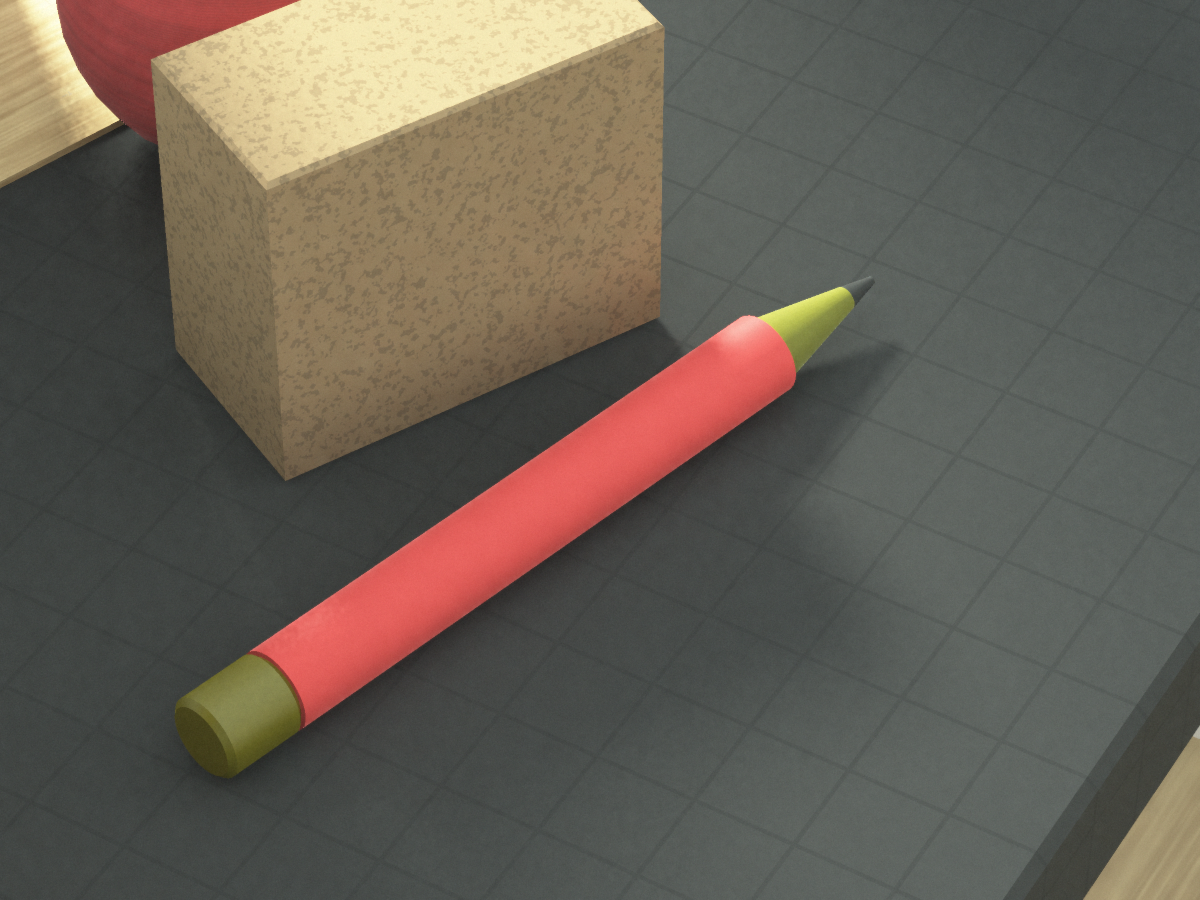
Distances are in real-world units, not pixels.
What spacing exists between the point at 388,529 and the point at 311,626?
0.125 ft

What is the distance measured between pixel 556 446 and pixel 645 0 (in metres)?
0.127

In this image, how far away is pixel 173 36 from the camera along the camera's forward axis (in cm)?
74.3

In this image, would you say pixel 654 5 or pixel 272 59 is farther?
pixel 654 5

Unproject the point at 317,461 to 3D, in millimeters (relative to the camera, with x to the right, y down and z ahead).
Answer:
(-45, 2, 730)

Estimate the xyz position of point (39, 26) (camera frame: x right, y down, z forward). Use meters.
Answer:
(-0.099, -0.075, 0.808)

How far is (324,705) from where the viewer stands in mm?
687

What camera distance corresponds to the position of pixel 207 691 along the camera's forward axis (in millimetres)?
679

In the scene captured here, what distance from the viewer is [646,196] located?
73.5 cm

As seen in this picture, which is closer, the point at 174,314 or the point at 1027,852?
the point at 1027,852

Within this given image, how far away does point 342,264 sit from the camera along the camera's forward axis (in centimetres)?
70.5

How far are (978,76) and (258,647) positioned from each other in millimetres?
189

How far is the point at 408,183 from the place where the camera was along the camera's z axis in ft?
2.302

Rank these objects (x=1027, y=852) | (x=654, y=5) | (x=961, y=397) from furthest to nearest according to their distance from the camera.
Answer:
(x=654, y=5)
(x=961, y=397)
(x=1027, y=852)

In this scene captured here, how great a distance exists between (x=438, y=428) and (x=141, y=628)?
6.3cm

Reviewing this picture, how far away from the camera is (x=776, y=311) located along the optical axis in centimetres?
74.1

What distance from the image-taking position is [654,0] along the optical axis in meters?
0.815
